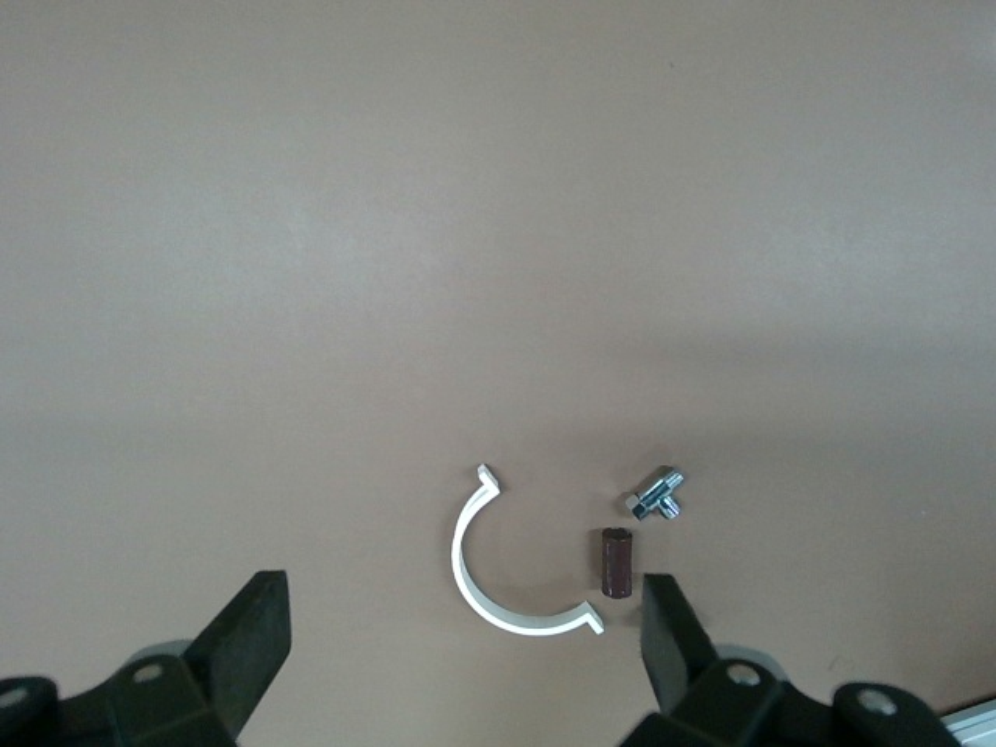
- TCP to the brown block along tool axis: 39.8 centimeters
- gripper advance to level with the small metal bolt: 40.0 centimeters
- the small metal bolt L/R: Right
